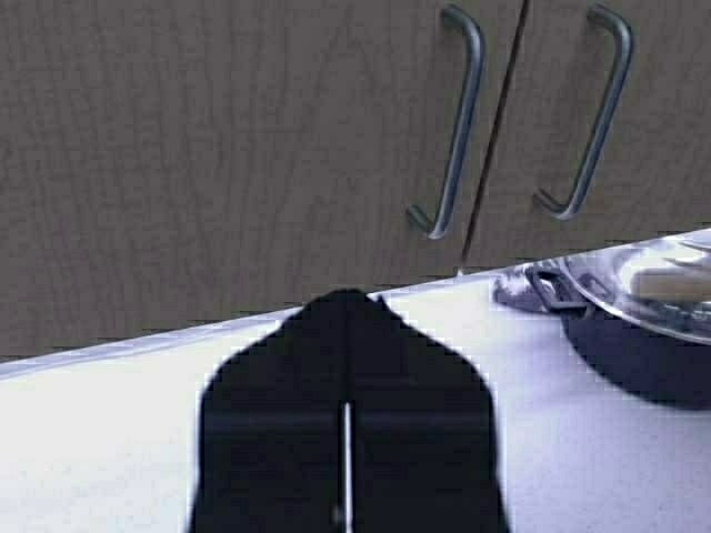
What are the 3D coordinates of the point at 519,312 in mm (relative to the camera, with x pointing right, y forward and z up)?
(204, 897, -38)

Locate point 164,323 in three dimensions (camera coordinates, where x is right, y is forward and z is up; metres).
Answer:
(-0.092, 0.365, -0.021)

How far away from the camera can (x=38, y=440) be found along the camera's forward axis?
2.315 feet

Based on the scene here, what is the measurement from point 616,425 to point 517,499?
0.16 meters

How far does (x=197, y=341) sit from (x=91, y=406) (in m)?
0.14

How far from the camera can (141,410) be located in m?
0.74

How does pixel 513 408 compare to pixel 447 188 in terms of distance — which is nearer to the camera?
pixel 447 188

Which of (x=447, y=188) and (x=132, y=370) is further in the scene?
(x=132, y=370)

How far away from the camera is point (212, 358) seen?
2.643 ft

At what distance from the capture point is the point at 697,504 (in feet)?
2.33

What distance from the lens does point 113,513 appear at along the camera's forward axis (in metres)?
0.65

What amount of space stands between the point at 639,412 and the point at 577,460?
0.362 feet

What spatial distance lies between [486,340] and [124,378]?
40.7cm

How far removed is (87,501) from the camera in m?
0.66

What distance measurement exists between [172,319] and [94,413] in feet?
1.39

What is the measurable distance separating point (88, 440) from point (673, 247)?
0.64 metres

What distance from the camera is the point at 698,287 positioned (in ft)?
2.52

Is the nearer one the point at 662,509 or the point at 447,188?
the point at 447,188

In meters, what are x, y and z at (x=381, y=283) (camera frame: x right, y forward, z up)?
(0.016, 0.398, -0.001)

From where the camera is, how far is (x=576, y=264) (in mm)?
786

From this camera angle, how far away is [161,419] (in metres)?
0.74
